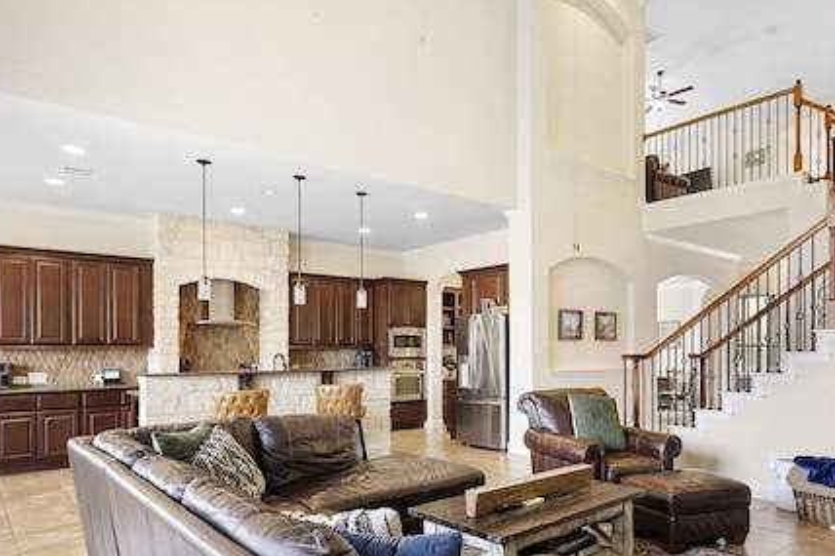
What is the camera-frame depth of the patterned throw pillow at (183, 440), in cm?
303.5
